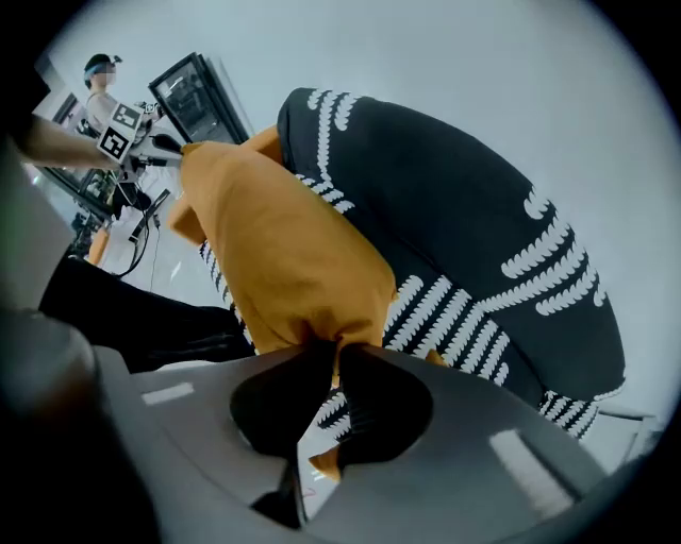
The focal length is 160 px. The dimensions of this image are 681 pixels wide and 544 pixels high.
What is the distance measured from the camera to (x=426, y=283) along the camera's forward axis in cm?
41.8

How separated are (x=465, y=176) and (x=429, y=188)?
83 millimetres

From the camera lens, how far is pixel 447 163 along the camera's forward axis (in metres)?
0.249

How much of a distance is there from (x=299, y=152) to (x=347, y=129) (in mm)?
259

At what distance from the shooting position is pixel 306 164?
53.4 centimetres

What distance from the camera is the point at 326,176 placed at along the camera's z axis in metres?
0.515

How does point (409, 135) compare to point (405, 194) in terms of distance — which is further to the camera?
point (405, 194)

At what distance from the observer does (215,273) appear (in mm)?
493

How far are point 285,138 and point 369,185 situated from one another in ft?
1.303

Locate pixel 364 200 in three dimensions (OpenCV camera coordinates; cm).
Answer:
(6.8, -21.7, 46.9)

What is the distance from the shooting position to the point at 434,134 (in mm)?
231

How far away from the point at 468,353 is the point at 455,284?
19.9cm

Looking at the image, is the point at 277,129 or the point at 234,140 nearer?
the point at 277,129

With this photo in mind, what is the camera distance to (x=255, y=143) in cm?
45.3

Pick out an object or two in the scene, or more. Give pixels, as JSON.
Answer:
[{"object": "bystander", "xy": [100, 101]}, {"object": "glass-fronted cabinet", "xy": [197, 101]}]

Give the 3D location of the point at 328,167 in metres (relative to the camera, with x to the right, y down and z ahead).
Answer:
(-0.046, -0.341, 0.477)

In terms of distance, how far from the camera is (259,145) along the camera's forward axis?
0.459m

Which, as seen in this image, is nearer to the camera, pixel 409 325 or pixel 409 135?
pixel 409 135
